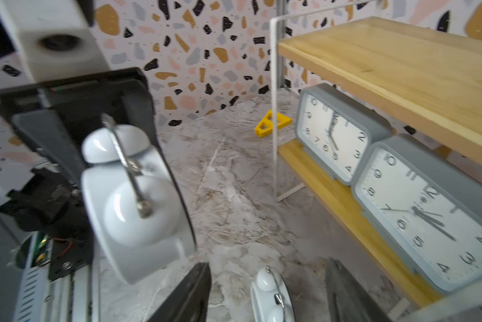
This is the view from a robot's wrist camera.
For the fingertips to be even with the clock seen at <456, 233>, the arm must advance 78 millimeters.
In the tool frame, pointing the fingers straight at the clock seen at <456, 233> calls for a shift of 178 millimeters to the right and 57 millimeters down.
